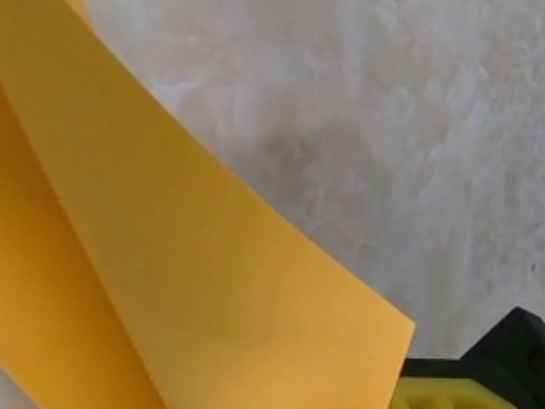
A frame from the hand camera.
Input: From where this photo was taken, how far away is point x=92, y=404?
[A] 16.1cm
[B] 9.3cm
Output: [A]
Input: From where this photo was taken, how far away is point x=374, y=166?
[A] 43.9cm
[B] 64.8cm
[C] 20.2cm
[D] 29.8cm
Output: [D]
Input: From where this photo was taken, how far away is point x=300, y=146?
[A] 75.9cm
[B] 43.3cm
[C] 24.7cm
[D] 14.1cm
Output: [C]
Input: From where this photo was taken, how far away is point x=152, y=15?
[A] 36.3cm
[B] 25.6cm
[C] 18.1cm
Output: [C]
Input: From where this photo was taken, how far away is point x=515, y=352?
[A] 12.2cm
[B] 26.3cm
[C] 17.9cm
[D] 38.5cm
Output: [C]
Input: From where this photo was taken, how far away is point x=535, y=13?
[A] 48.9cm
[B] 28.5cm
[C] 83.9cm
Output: [A]
